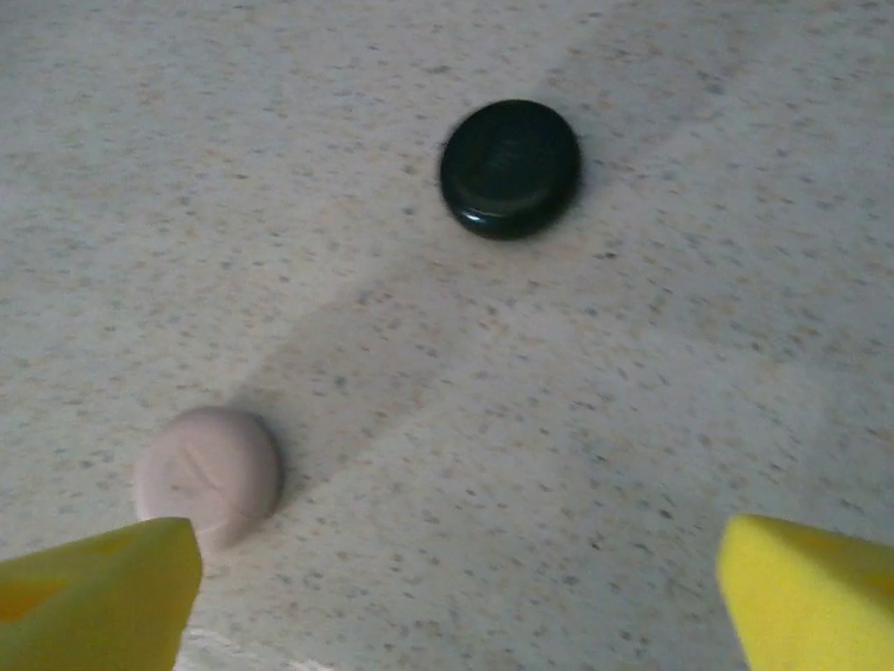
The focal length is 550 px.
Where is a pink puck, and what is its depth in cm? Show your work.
Position in the image: (210, 471)
Endpoints: (151, 444), (273, 506)
Size in the image = √((273 - 151)² + (506 - 444)²) = 137 px
Real size ≈ 4.7 cm
Depth = focal length · real size / size in the image = 550 · 4.7 / 137 = 18.9 cm
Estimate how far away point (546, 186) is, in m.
0.172
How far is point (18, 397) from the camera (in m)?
0.229
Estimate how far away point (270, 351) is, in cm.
20.4
